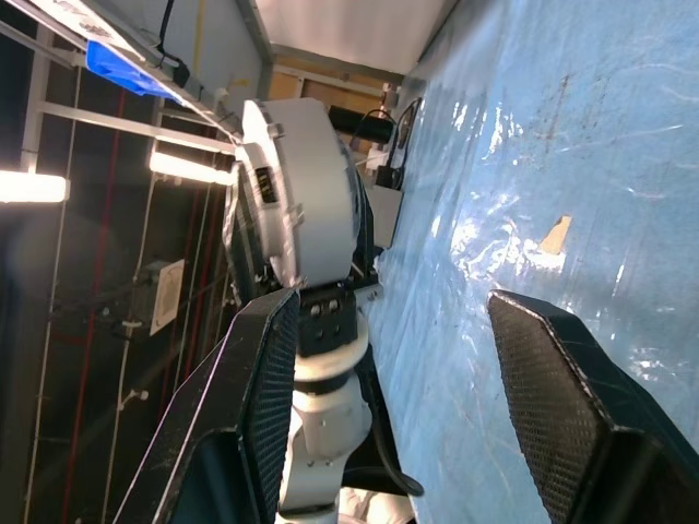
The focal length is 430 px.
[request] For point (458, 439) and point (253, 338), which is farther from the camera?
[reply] point (458, 439)
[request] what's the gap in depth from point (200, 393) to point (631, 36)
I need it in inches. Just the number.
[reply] 5.6
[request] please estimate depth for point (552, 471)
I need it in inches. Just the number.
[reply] 2.9
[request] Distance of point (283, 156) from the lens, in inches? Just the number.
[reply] 6.0
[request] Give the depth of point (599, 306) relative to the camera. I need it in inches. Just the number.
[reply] 7.6
